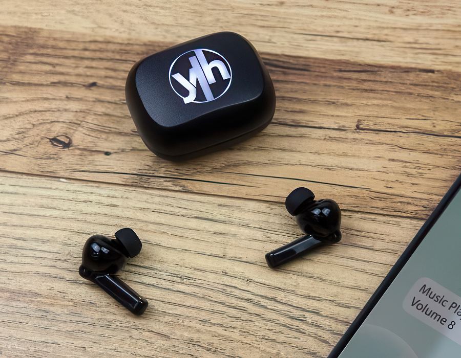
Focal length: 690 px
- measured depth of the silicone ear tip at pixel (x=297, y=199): 26.8 centimeters
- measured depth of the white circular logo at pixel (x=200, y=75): 27.0 centimeters
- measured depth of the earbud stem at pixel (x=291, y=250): 26.8 centimeters
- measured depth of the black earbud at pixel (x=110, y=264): 26.3 centimeters
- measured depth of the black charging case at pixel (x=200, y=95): 26.9 centimeters
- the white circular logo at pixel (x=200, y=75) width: 2.4 centimeters
